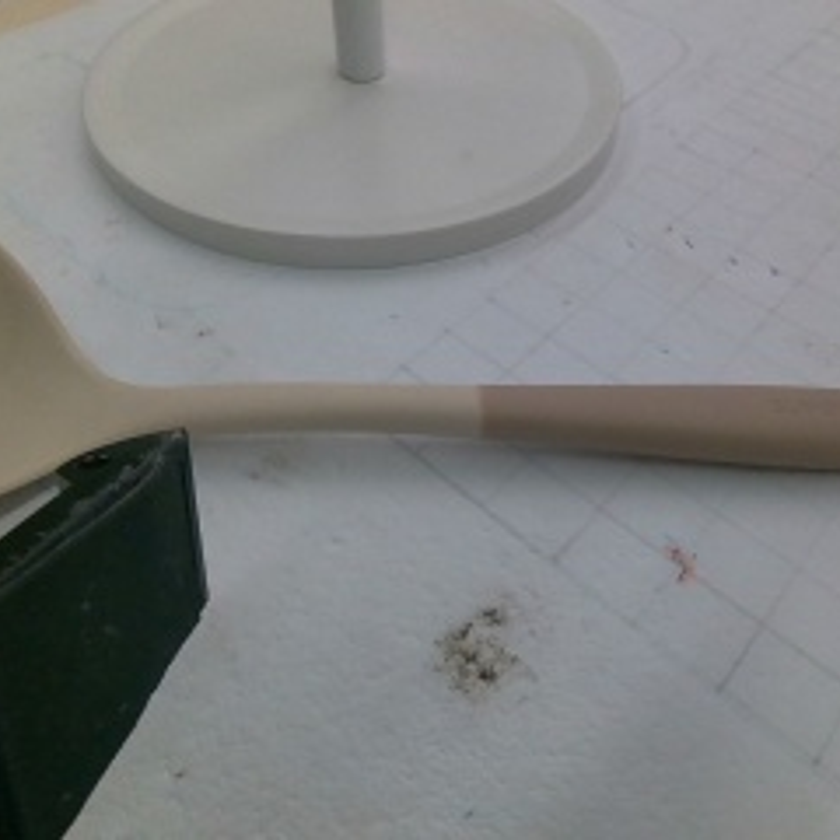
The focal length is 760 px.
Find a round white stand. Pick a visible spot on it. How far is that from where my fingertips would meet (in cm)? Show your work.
Where the fingertips would meet: pixel (551, 470), depth ≈ 11.4 cm
Round white stand: pixel (302, 166), depth ≈ 26.9 cm
Ahead = object depth - fingertip depth = 26.9 - 11.4 = 15.5 cm
Right of the fingertips ≈ -7.5 cm
Down from the fingertips ≈ -9.8 cm
Distance = √(ahead² + right² + down²) = √(15.5² + (-7.5)² + (-9.8)²) = 19.8 cm
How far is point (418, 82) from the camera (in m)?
0.305
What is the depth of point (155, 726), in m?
0.165
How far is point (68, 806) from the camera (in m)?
0.068
